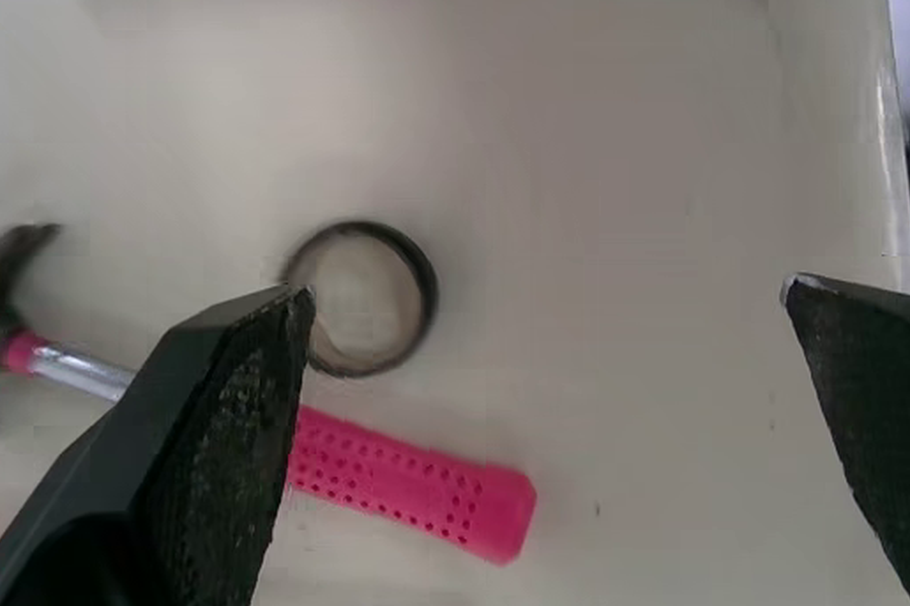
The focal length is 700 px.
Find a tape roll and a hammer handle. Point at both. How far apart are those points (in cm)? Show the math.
Tape roll: at (370, 322), depth ≈ 18.0 cm
Hammer handle: at (398, 484), depth ≈ 17.0 cm
Difference across the image ≈ 3.9 cm
Depth difference = 18.0 - 17.0 = 1.0 cm
Distance = √(difference across the image² + depth difference²) = √(3.9² + 1.0²) = 4.0 cm
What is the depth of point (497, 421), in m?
0.186
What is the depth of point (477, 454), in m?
0.187
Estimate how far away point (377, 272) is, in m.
0.180
